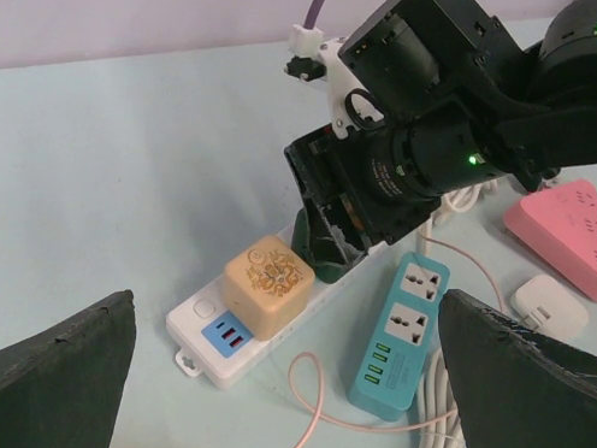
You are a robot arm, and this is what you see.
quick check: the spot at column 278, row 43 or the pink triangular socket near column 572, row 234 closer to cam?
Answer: When the spot at column 278, row 43 and the pink triangular socket near column 572, row 234 are compared by distance to the camera, the closer is the pink triangular socket near column 572, row 234.
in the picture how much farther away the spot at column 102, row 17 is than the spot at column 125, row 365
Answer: The extra depth of the spot at column 102, row 17 over the spot at column 125, row 365 is 51.6 centimetres.
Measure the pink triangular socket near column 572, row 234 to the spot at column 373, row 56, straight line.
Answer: The real-world distance between the pink triangular socket near column 572, row 234 and the spot at column 373, row 56 is approximately 37.2 centimetres.
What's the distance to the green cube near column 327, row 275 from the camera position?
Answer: Seen from the camera, the green cube near column 327, row 275 lies at a depth of 46.1 centimetres.
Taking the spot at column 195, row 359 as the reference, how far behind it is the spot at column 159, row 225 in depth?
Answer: The depth gap between the spot at column 195, row 359 and the farther spot at column 159, row 225 is 10.0 centimetres.
